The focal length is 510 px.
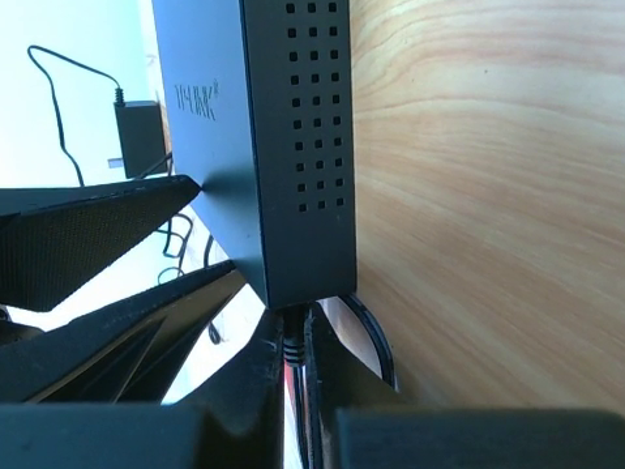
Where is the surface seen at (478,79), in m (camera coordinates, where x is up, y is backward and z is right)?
(0.024, -0.080, 0.026)

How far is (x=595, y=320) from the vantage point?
0.218 ft

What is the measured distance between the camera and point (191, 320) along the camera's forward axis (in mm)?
165

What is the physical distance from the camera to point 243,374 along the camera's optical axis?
3.55 inches

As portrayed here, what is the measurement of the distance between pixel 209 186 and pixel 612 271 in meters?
0.134

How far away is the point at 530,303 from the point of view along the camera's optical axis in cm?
7.7

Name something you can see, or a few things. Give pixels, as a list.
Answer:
- dark ridged plug [299,350]

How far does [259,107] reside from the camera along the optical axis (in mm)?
113

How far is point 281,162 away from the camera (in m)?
0.118

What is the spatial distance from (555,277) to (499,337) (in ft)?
0.058

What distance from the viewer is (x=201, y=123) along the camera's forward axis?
167mm

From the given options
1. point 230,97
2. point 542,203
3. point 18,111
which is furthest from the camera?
point 18,111

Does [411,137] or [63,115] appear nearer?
[411,137]

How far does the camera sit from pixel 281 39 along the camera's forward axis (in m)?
0.110

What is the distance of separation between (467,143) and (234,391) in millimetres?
56

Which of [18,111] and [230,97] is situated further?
[18,111]

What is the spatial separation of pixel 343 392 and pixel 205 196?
0.118 metres

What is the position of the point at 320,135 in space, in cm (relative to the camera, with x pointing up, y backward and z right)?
(2.3, -11.9, 0.2)
